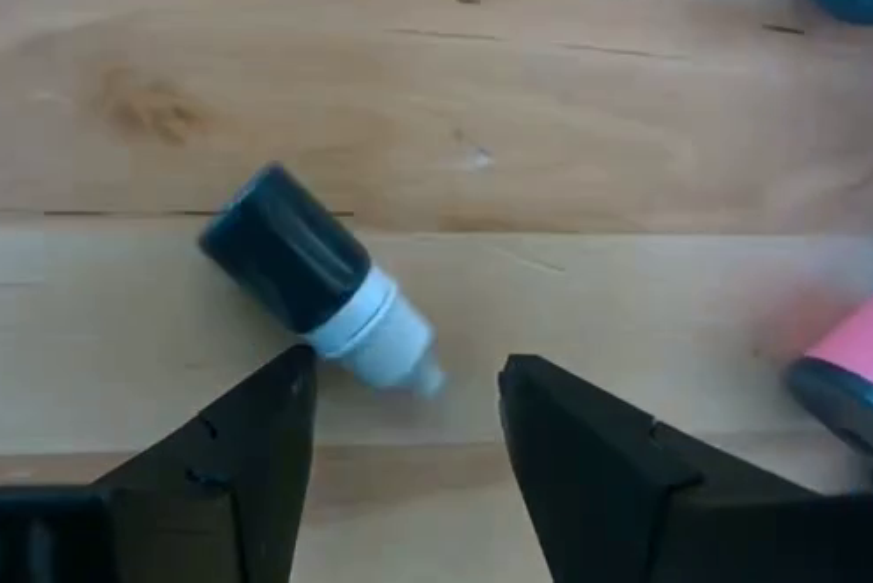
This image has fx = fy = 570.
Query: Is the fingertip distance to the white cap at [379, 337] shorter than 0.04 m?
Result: Yes.
